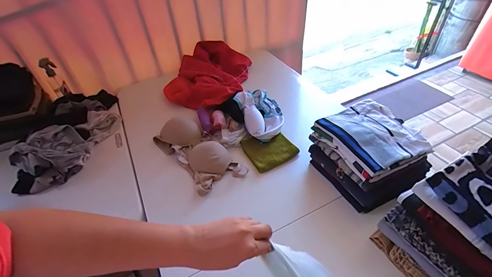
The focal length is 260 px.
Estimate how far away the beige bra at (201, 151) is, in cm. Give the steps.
Opposite edges: (153, 138), (248, 171)
Real size: about 31.7 cm
Apparent size = sqrt((248 - 153)^2 + (171 - 138)^2) = 101 px
Depth = focal length * real size / apparent size = 260 * 31.7 / 101 = 81.6 cm
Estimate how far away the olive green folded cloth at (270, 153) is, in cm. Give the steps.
Opposite edges: (249, 159), (288, 139)
Real size: about 13.8 cm
Apparent size = sqrt((288 - 249)^2 + (159 - 139)^2) = 44 px
Depth = focal length * real size / apparent size = 260 * 13.8 / 44 = 81.5 cm
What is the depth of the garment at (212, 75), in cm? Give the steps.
Opposite edges: (226, 43), (187, 108)
Real size: about 32.2 cm
Apparent size = sqrt((226 - 187)^2 + (108 - 43)^2) = 76 px
Depth = focal length * real size / apparent size = 260 * 32.2 / 76 = 110.2 cm
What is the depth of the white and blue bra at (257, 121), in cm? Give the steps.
Opposite edges: (246, 90), (268, 141)
Real size: about 19.0 cm
Apparent size = sqrt((268 - 246)^2 + (141 - 90)^2) = 56 px
Depth = focal length * real size / apparent size = 260 * 19.0 / 56 = 88.2 cm
